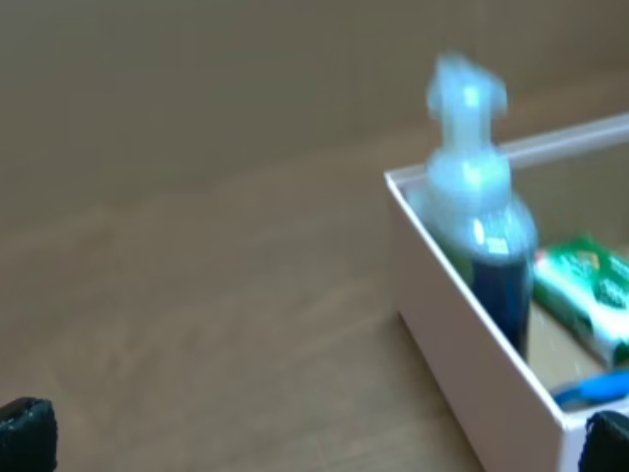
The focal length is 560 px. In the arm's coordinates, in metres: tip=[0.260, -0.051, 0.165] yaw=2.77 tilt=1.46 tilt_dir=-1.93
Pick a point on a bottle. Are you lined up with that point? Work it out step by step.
Bottle: at (476, 217)
Going straight down, the gripper lands: below the picture
Gap right in the picture ≈ 0.068 m
Gap up in the picture ≈ 0.166 m
Picture right, in the arm's axes = (cos(yaw), sin(yaw)) = (cos(2.77), sin(2.77)) = (-0.932, 0.363)
Picture up, in the arm's axes = (-sin(yaw), cos(yaw)) = (-0.363, -0.932)
Move = gap right × picture right + gap up × picture up = 0.068 × (-0.932, 0.363) + 0.166 × (-0.363, -0.932) = (-0.124, -0.130) m
New position = tip + move = (0.260, -0.051) + (-0.124, -0.130) = (0.136, -0.181) m
Distance to move = √((-0.124)² + (-0.130)²) = 0.180 m
Lined up (within 0.02 m)? 0.180 ≥ 0.02, so no
